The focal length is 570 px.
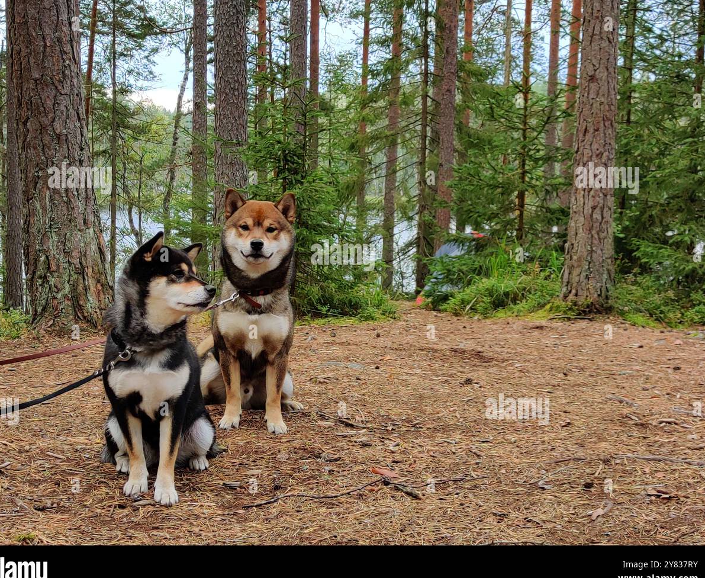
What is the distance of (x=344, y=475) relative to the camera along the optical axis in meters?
3.75

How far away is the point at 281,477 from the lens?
3.72 metres

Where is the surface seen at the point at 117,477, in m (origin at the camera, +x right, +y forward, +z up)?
(-1.47, 3.55, -1.18)

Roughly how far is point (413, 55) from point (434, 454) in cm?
1490

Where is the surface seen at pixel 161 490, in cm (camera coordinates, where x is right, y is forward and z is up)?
(-109, 325, -115)

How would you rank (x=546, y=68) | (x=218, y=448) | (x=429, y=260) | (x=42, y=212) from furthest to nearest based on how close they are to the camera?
1. (x=546, y=68)
2. (x=429, y=260)
3. (x=42, y=212)
4. (x=218, y=448)

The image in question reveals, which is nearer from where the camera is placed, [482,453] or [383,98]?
[482,453]

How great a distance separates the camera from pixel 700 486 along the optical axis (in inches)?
141

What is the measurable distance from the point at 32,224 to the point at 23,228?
27cm

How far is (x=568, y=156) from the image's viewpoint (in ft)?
37.7

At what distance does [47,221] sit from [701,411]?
24.0 ft

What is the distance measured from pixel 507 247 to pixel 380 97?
26.0 ft

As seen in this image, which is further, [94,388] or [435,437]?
[94,388]

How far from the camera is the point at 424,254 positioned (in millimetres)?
16310

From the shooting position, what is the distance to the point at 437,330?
938 cm

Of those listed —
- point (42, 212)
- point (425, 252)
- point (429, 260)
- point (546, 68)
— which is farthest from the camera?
point (546, 68)

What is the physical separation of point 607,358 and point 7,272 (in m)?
15.6

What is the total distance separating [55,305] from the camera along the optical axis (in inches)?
278

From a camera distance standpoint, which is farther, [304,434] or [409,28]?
[409,28]

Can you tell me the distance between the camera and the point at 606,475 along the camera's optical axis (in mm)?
3778

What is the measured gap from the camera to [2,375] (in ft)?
19.6

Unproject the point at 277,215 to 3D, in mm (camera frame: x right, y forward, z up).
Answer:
(-608, 4633, 596)

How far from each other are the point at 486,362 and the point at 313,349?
7.32 feet
